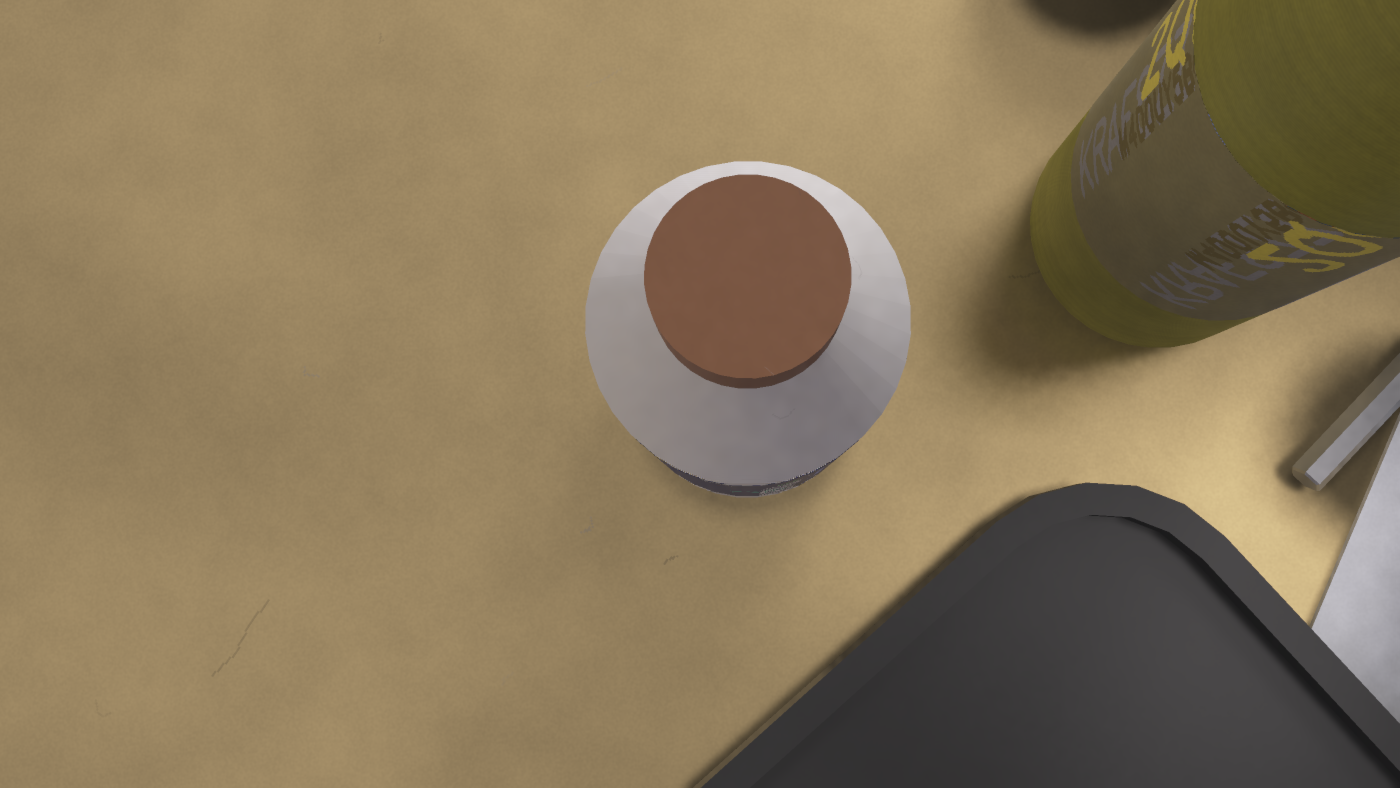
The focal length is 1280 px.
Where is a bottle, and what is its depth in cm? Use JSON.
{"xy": [748, 325], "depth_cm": 18.4}
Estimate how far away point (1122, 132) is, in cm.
23.6
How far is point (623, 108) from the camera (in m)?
0.32
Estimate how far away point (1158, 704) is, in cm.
29.4
